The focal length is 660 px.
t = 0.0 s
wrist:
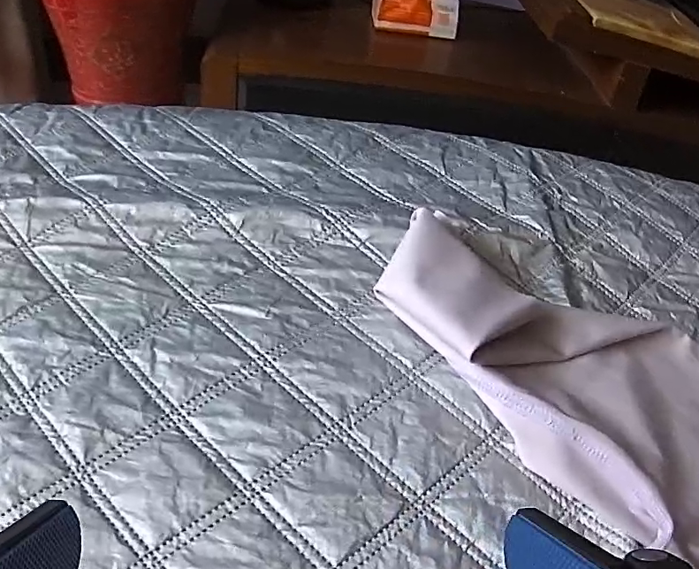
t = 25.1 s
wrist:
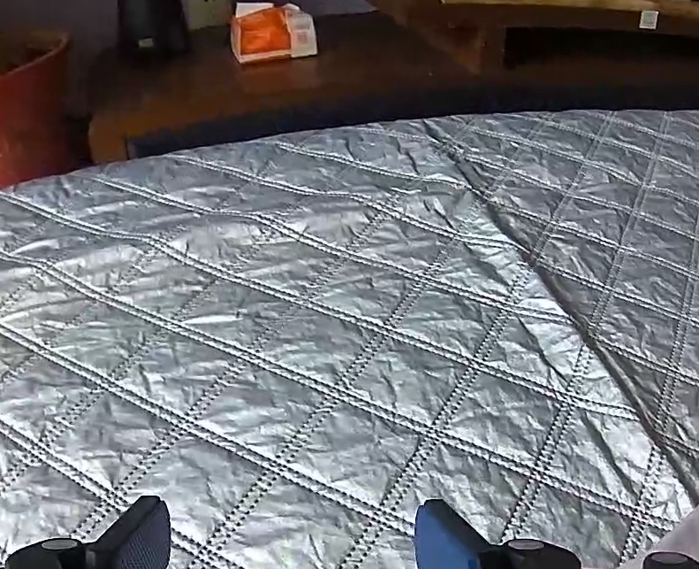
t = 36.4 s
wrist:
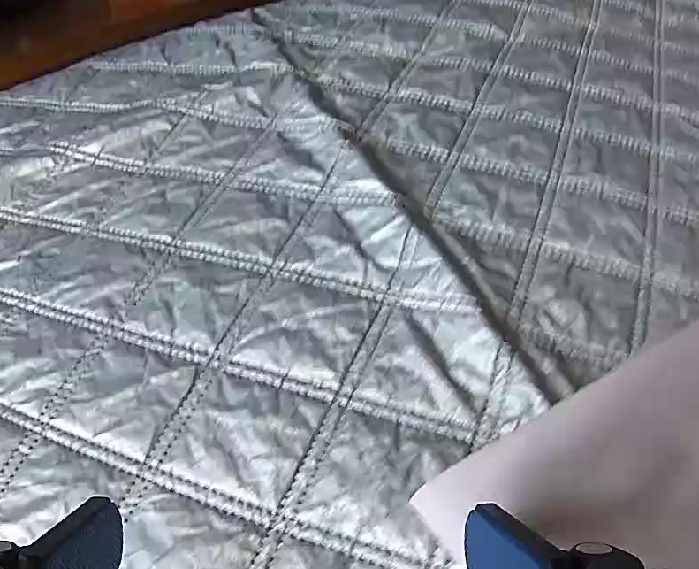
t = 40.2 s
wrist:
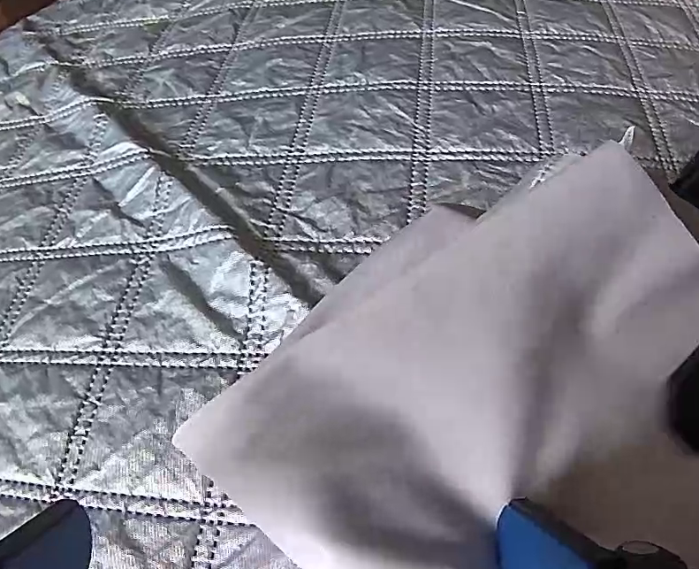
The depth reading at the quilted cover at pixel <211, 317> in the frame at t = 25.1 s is 360 millimetres.
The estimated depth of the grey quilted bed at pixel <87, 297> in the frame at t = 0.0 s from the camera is 336 millimetres.
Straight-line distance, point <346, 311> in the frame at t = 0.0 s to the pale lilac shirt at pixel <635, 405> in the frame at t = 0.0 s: 167 millimetres.
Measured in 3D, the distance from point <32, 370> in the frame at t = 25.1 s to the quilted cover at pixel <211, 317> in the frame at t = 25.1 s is 103 millimetres.
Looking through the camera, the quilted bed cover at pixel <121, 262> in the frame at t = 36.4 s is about 289 millimetres away.
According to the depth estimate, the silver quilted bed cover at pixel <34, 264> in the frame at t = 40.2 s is 253 millimetres from the camera.
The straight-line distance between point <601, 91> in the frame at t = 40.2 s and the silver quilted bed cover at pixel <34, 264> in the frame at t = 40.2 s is 261 millimetres.
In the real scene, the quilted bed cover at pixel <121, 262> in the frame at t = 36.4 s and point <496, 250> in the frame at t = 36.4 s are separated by 166 millimetres, point to point.
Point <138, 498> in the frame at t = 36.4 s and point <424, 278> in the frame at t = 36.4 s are 140 millimetres apart.
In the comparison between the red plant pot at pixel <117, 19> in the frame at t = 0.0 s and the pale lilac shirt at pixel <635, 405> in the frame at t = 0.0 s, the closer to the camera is the pale lilac shirt.
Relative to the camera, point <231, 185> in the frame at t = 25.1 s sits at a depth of 466 millimetres.
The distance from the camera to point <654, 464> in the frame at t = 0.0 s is 307 millimetres.
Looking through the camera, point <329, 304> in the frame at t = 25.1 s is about 369 millimetres away.
